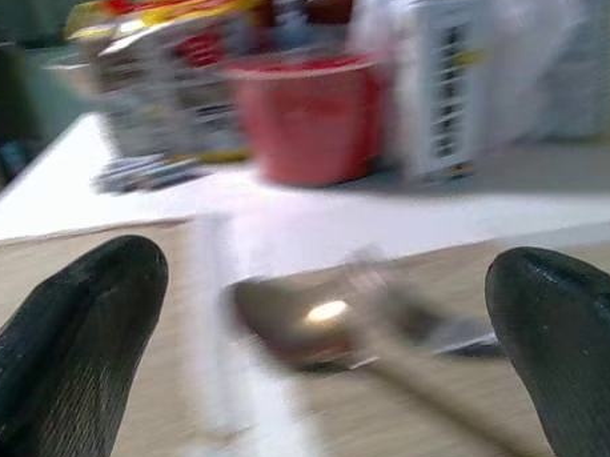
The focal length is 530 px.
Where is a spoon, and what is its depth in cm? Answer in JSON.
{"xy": [309, 328], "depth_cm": 22.2}
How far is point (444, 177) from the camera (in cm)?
35.0
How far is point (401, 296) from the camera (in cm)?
24.2
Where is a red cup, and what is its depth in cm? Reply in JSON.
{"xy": [309, 111], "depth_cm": 34.3}
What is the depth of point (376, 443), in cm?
17.1
